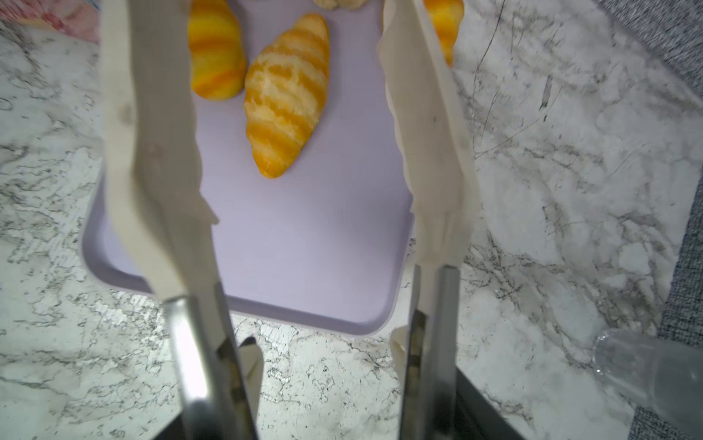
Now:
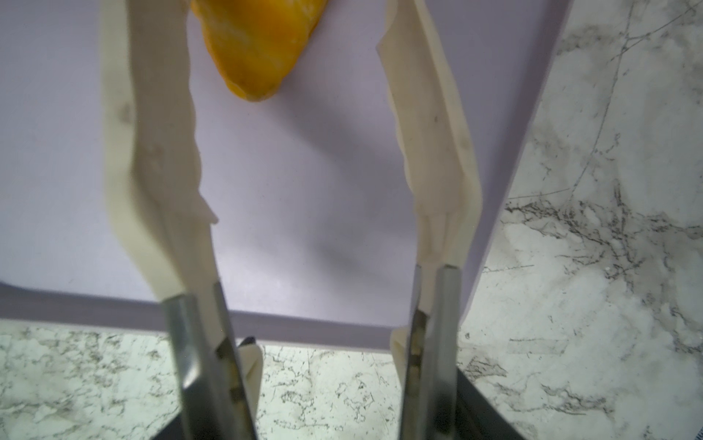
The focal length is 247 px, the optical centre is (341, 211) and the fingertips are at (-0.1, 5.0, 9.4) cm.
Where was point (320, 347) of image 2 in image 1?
[297, 333]
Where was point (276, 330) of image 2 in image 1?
[265, 315]
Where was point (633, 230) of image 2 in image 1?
[508, 264]
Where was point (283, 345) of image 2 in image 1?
[272, 328]
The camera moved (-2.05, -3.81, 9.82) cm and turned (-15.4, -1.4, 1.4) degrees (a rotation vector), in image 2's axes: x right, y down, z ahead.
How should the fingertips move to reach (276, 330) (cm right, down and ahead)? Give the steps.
In image 1: (265, 315)
Lens distortion: small
Corrected for the turn = (265, 315) rotated by (15.4, 1.4, -1.4) degrees = (278, 244)
Shift in y = 244 - 330 = -86 px
Pixels from centre = 244 - 211 = 33 px
Depth = (focal length · move down - pixels from centre · move ahead) / shift = (247 · (-3.81) - 33 · 9.82) / (-86) = (-941.07 - 324.06) / (-86) = -1265.13 / (-86) = 14.7 cm
Right of the camera ≈ -3.9 cm
Down from the camera ≈ 6.7 cm
Offset = (right, down, depth) - fingertips = (-3.9, 6.7, 14.7) - (-0.1, 5.0, 9.4) = (-3.8, 1.7, 5.3) cm
Is that point where the fingertips would close? no
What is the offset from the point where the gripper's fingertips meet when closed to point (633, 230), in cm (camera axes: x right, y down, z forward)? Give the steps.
In image 1: (508, 264)
Lens distortion: small
Corrected for the turn = (508, 264) rotated by (15.4, 1.4, -1.4) degrees = (514, 193)
Shift in x = 514 - 633 = -119 px
Pixels from centre = 514 - 341 = 173 px
Depth = (focal length · move right - pixels from centre · move ahead) / shift = (247 · (-2.05) - 173 · 9.82) / (-119) = (-506.35 - 1698.86) / (-119) = -2205.21 / (-119) = 18.5 cm
Right of the camera ≈ 22.1 cm
Down from the camera ≈ 1.4 cm
Offset = (right, down, depth) - fingertips = (22.1, 1.4, 18.5) - (-0.1, 5.0, 9.4) = (22.2, -3.6, 9.1) cm
Is that point where the fingertips would close? no
